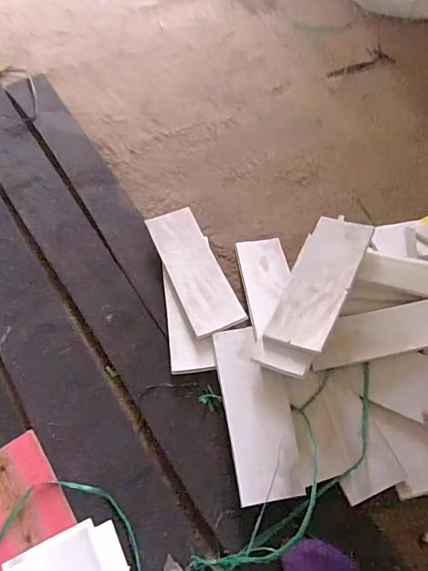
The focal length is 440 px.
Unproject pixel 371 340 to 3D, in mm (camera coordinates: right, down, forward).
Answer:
(275, 97, 769)

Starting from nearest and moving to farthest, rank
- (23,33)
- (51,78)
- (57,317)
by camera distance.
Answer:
1. (57,317)
2. (51,78)
3. (23,33)

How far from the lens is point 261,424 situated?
2.332ft

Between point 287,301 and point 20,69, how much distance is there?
0.986m

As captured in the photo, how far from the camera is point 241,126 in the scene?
120.7cm

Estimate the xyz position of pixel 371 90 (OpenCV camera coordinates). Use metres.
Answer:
(0.436, -0.540, 1.217)

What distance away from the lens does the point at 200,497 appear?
26.51 inches

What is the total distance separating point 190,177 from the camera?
1.085 meters

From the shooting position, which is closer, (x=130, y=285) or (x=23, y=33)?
(x=130, y=285)

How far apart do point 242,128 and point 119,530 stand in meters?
0.991

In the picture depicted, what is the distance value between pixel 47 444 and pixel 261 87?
110.4cm

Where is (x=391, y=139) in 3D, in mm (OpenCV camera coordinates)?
(442, -364, 1096)

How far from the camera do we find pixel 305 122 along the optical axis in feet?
3.942

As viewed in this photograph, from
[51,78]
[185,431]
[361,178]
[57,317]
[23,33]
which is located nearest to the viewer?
[185,431]

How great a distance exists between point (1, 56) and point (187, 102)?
0.545 metres

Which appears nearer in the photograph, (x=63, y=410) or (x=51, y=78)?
(x=63, y=410)

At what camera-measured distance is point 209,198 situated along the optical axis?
106.0cm

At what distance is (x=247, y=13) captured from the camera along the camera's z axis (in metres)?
1.492

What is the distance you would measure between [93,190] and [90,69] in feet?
1.513

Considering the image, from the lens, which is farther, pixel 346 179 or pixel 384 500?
pixel 346 179

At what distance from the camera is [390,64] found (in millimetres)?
1263

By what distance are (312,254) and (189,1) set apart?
3.788 feet

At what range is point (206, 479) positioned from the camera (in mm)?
686
